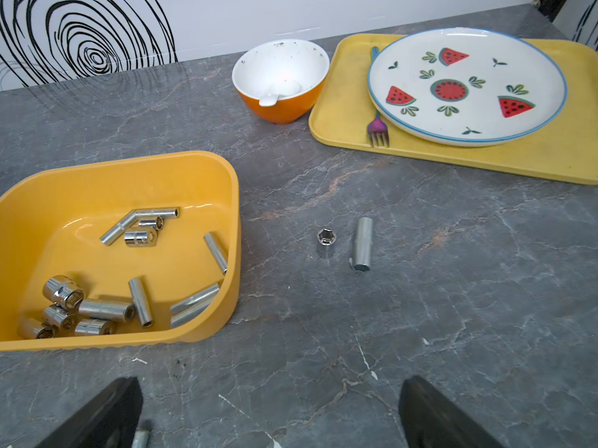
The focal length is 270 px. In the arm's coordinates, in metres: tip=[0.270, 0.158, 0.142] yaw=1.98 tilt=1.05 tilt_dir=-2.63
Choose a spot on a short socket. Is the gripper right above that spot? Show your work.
Short socket: at (63, 292)
Spot straight below the gripper: (301, 409)
Error right in the picture ≈ -0.213 m
Error up in the picture ≈ 0.084 m
Picture right, in the arm's axes = (cos(yaw), sin(yaw)) = (cos(1.98), sin(1.98)) = (-0.398, 0.917)
Picture up, in the arm's axes = (-sin(yaw), cos(yaw)) = (-0.917, -0.398)
Move = error right × picture right + error up × picture up = -0.213 × (-0.398, 0.917) + 0.084 × (-0.917, -0.398) = (0.008, -0.229) m
Goal = tip + move = (0.270, 0.158) + (0.008, -0.229) = (0.278, -0.071) m
Length of the move = √(0.008² + (-0.229)²) = 0.229 m
Lined up (within 0.02 m)? 0.229 ≥ 0.02, so no
